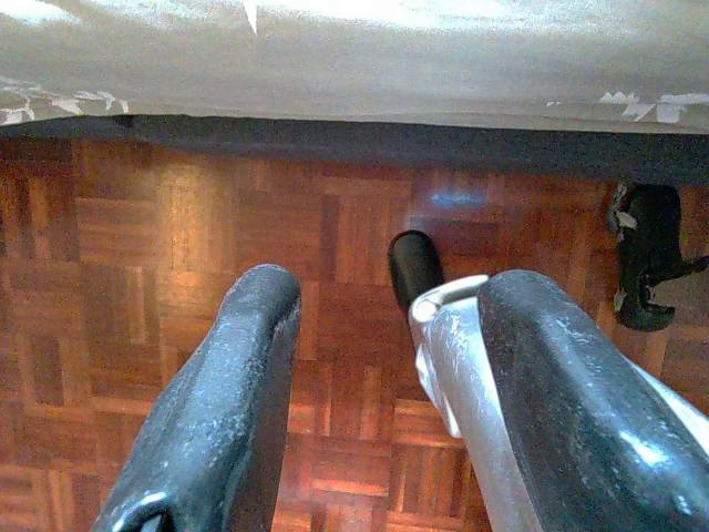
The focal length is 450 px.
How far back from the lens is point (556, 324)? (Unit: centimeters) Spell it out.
Seven centimetres.
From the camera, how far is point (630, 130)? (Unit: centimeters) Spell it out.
Thirty-three centimetres.
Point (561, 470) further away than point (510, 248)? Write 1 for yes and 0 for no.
0
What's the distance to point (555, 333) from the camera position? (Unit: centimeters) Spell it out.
Seven centimetres.
